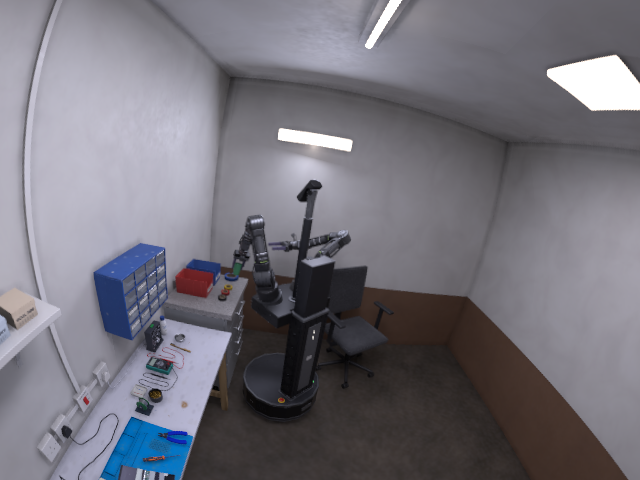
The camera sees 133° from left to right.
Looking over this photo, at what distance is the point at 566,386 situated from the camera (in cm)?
121.8

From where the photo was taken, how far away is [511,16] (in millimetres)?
541

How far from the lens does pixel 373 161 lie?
2.360 meters

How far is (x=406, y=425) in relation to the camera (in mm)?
1824

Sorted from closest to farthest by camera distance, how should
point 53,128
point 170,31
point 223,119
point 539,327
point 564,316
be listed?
point 53,128 < point 170,31 < point 564,316 < point 539,327 < point 223,119

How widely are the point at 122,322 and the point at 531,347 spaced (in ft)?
9.129

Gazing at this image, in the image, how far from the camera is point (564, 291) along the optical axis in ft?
4.888

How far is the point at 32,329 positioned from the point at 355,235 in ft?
7.953

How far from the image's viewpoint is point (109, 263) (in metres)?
0.948

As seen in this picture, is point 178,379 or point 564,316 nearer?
point 178,379

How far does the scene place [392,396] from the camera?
2151mm

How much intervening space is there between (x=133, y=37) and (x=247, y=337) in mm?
2682

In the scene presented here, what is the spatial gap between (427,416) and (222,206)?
2.647 metres

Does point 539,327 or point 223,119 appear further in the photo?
point 223,119

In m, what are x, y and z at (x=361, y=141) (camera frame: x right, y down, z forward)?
(0.366, -0.870, 2.304)

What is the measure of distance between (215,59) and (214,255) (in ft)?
5.802

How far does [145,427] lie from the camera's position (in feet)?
2.598

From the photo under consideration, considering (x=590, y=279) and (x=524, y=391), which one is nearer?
(x=590, y=279)

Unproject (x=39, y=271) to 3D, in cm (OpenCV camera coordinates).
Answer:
(-87.4, 9.8, 53.2)

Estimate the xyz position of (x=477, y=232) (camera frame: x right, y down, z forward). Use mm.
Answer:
(1681, -80, 2605)

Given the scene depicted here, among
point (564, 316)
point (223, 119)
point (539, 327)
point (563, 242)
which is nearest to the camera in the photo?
point (564, 316)

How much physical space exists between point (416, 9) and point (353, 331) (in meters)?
2.308

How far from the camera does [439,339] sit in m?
2.986
